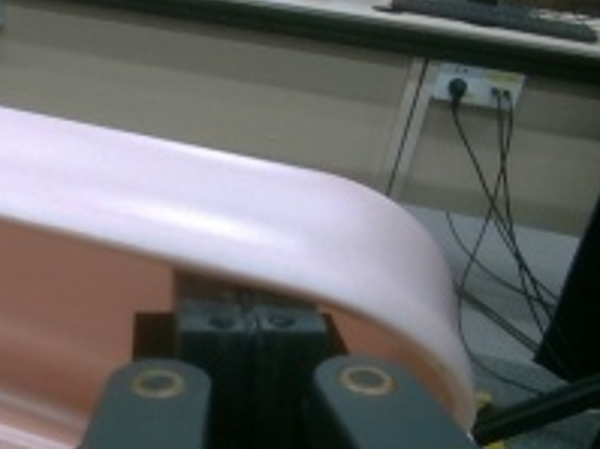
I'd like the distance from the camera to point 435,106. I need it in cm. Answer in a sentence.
Looking through the camera, point 435,106 is about 152.1cm away.
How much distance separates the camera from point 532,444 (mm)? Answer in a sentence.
In this image, the depth of point 532,444 is roughly 1413mm.
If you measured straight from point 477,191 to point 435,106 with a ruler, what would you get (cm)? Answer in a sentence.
From point 477,191 to point 435,106 it is 21.4cm.
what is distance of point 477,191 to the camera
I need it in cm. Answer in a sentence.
Point 477,191 lies at roughly 157.1cm from the camera.
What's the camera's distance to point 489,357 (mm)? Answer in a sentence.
Looking through the camera, point 489,357 is about 1654mm away.
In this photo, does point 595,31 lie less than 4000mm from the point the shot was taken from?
Yes.
